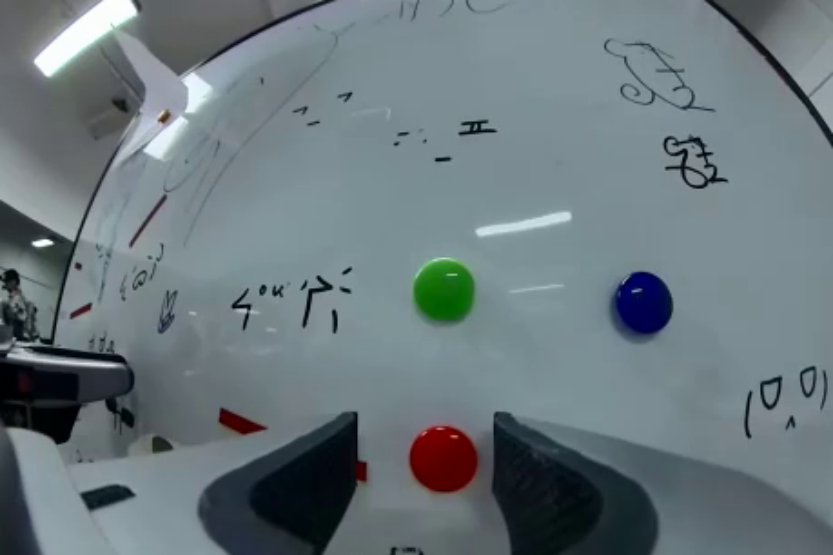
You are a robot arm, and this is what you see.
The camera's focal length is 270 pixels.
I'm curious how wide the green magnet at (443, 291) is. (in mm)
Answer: 28 mm
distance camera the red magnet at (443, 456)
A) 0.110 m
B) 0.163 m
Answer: A)
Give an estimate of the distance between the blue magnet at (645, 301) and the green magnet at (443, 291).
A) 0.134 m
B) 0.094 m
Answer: B)
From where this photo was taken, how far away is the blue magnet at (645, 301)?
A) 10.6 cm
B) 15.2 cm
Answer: A)
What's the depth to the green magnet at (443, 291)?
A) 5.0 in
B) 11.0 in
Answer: A)
